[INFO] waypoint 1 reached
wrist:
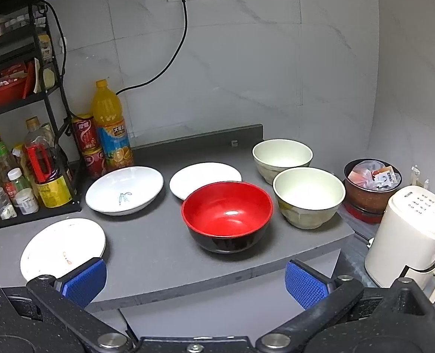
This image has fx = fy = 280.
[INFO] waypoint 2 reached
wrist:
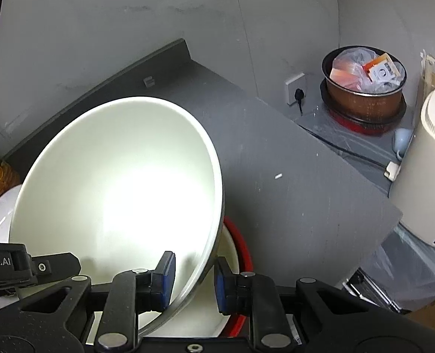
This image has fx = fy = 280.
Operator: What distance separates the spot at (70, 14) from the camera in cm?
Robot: 36.5cm
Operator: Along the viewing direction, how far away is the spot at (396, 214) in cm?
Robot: 25.7cm
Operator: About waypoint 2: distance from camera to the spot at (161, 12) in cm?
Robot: 45.9cm
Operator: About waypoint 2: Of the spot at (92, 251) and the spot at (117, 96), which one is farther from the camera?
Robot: the spot at (117, 96)
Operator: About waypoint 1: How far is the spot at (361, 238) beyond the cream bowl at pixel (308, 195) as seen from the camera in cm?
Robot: 21.7cm
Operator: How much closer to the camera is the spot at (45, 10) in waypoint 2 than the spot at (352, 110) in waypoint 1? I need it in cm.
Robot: 65.1cm
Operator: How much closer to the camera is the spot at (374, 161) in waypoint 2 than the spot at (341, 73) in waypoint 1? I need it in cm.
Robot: 32.2cm
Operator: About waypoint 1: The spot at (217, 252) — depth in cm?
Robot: 45.7cm
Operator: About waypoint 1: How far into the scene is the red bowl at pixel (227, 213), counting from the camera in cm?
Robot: 55.5cm
